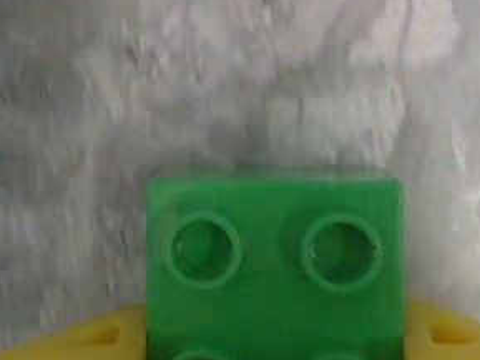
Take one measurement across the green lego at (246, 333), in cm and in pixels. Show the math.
Physical size ~ 3.1 cm
Edges: (146, 333), (402, 333)
Size in pixels = 402 - 146 = 256 px
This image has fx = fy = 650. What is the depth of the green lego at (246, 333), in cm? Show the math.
Depth = focal length * physical size / size in pixels = 650 * 3.1 / 256 = 7.9 cm
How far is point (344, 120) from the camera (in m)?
0.10
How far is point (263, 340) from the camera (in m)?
0.08
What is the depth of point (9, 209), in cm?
10.0
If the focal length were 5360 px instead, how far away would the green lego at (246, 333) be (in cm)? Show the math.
Depth = focal length * physical size / size in pixels = 5360 * 3.1 / 256 = 64.9 cm
